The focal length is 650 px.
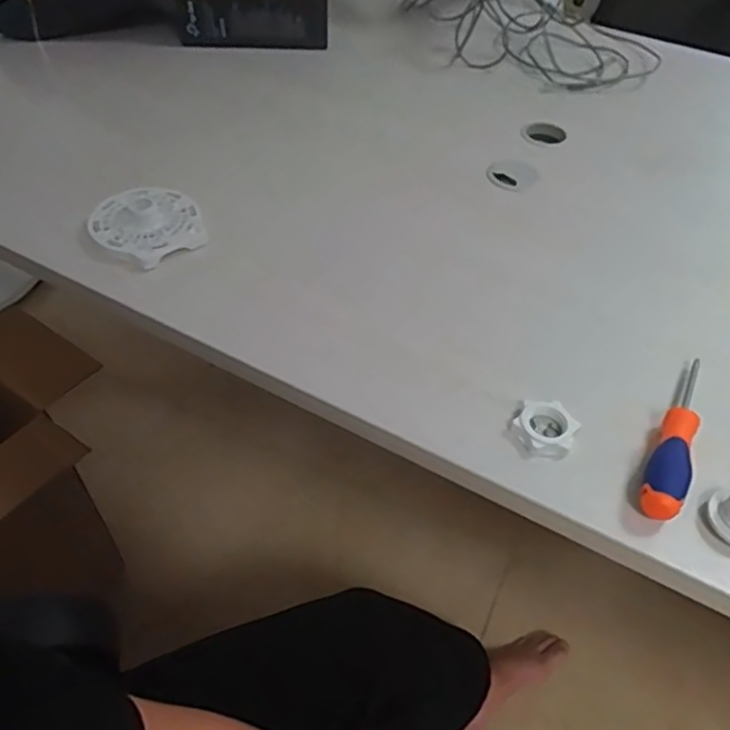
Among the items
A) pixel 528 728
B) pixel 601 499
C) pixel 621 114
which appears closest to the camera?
pixel 601 499

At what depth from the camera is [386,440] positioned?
561mm

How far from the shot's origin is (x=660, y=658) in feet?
3.633

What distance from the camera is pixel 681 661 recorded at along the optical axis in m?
1.109

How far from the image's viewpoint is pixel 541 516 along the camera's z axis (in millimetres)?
518

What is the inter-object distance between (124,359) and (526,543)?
0.929 metres

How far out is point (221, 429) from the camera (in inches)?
59.20

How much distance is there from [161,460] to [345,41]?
3.191 feet

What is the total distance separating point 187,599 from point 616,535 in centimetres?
118.7

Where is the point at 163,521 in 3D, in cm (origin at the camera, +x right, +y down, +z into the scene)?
(-46.3, 36.0, 149.7)

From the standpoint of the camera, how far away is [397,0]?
1.191 m

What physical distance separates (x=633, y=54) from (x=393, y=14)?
42.4 centimetres

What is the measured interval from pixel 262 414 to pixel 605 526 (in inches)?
41.77

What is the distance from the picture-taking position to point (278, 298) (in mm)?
743

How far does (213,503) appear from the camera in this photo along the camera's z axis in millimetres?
1509

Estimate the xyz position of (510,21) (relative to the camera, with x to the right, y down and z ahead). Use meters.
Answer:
(0.253, -0.595, 1.126)

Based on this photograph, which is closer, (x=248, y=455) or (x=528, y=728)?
(x=528, y=728)

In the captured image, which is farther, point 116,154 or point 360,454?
point 360,454

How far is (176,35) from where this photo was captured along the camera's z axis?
3.579 ft

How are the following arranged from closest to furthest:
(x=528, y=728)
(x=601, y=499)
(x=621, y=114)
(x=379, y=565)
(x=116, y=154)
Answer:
(x=601, y=499) < (x=621, y=114) < (x=528, y=728) < (x=116, y=154) < (x=379, y=565)

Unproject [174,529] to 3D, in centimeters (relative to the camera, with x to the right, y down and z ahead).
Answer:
(-43.9, 38.0, 149.6)

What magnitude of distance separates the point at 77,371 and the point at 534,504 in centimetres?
68.5

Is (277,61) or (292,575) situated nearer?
(277,61)
